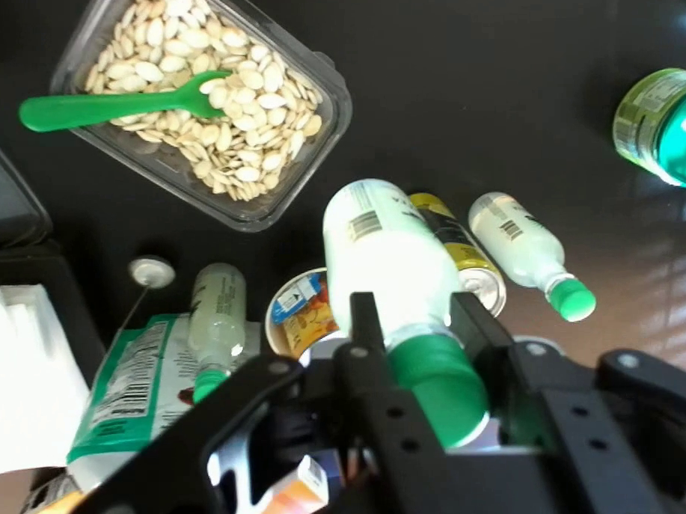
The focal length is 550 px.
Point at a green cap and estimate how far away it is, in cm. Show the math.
Location: (429, 362)
Endpoints: (411, 339), (478, 433)
Span in the image = √((478 - 411)² + (433 - 339)²) = 115 px
Real span ≈ 2.8 cm
Distance from the camera = focal length · real span / span in the image = 550 · 2.8 / 115 = 13.4 cm
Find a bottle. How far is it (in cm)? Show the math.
Location: (526, 250)
Endpoints: (511, 279), (554, 236)
Span in the image = √((554 - 511)² + (279 - 236)²) = 61 px
Real span ≈ 4.7 cm
Distance from the camera = focal length · real span / span in the image = 550 · 4.7 / 61 = 42.4 cm
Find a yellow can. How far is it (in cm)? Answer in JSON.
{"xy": [479, 274], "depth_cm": 40.1}
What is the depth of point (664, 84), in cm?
45.0
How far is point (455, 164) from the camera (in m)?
0.50
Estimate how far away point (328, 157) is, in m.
0.48
